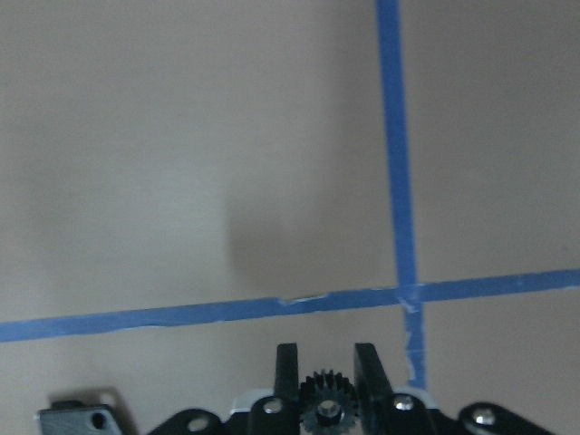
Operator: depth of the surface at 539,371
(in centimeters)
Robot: 21.6
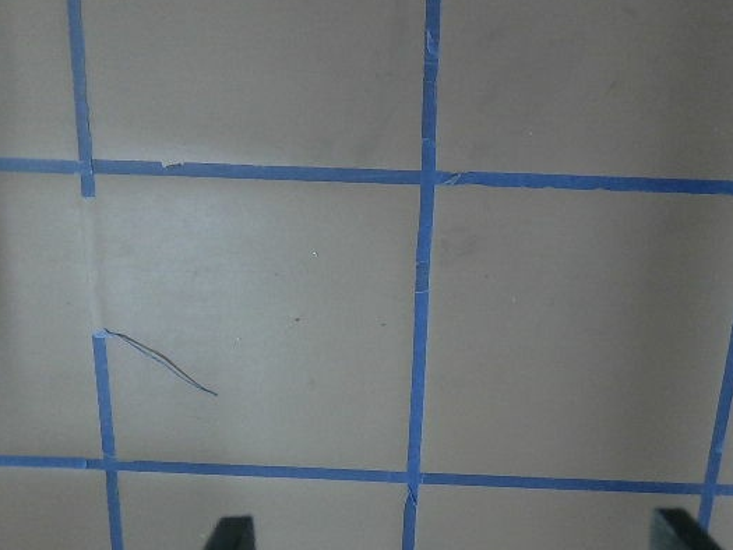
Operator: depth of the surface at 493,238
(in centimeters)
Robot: 47.1
